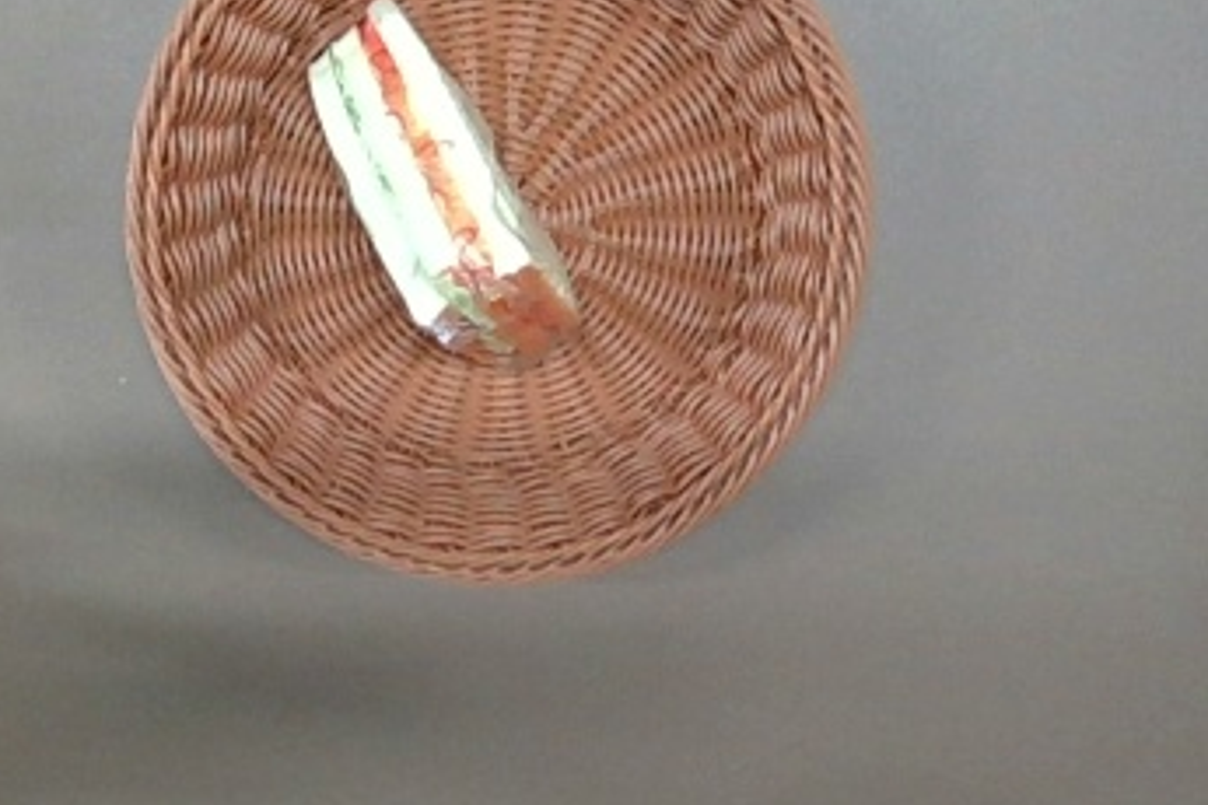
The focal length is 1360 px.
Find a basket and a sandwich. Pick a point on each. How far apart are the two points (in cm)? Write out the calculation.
Basket: at (211, 341), depth ≈ 56.7 cm
Sandwich: at (439, 180), depth ≈ 48.5 cm
Difference in the image plane ≈ 11.0 cm
Depth difference = 56.7 − 48.5 = 8.2 cm
Distance = √(difference in the image plane² + depth difference²) = √(11.0² + 8.2²) = 13.7 cm
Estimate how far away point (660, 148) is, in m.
0.567
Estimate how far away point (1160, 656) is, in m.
0.640
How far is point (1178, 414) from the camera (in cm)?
61.1
